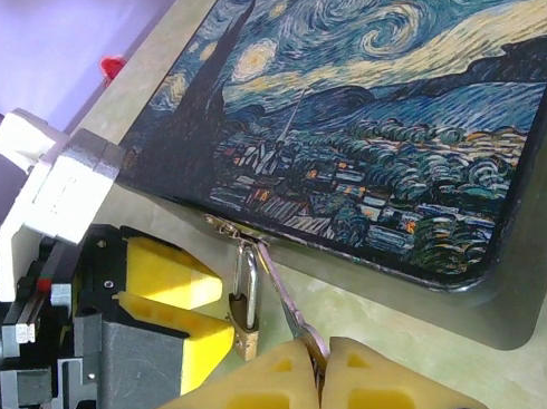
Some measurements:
Work out how far the starry-night box at (396, 116) is from the padlock at (242, 311). Use centimeters. Number only.
13.8

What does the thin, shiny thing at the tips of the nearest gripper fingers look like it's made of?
It looks like it's made of metal.

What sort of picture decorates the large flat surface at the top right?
swirling night sky over a village

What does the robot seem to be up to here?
working on a box's padlocked latch

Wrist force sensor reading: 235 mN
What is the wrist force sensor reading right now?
The wrist force sensor is reading 235 mN.

